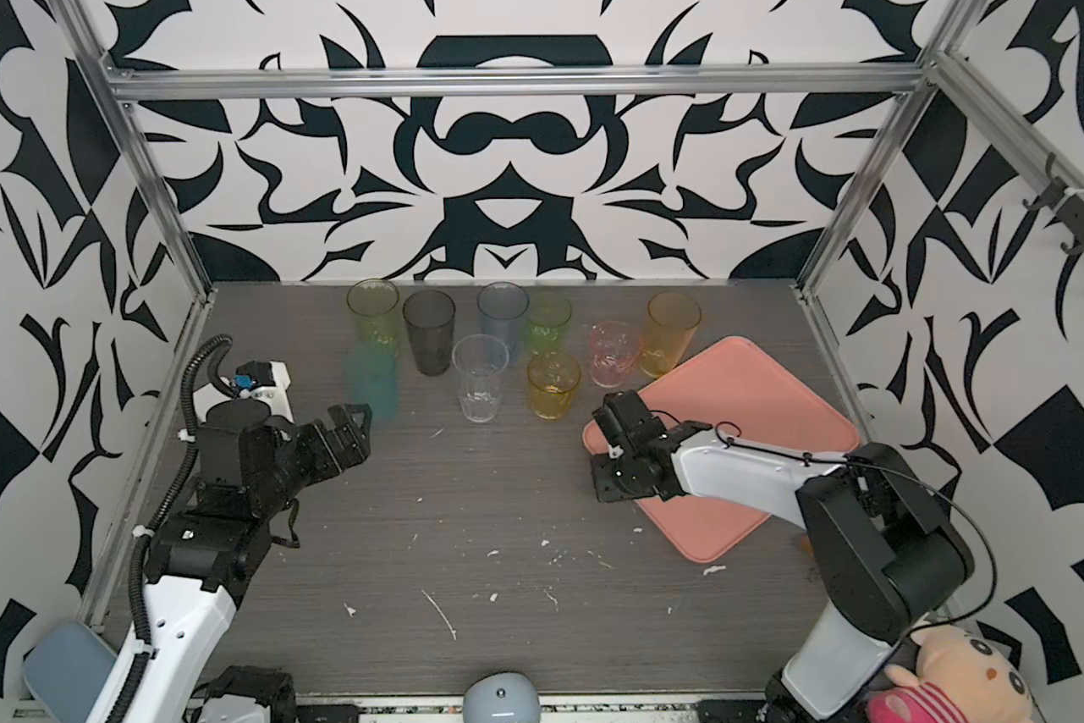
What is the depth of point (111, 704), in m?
0.441
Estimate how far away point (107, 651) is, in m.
0.801
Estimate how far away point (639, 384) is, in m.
1.090
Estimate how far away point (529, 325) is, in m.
1.060
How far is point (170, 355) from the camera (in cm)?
119.4
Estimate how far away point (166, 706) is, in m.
0.449
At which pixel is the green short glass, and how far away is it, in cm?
(547, 314), 107.4 cm
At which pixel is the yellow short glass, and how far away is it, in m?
(552, 377), 1.046 m
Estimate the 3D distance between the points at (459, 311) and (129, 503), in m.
0.600
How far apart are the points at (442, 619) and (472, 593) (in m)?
0.051
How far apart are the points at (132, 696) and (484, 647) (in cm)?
47.0
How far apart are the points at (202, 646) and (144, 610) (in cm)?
5.2
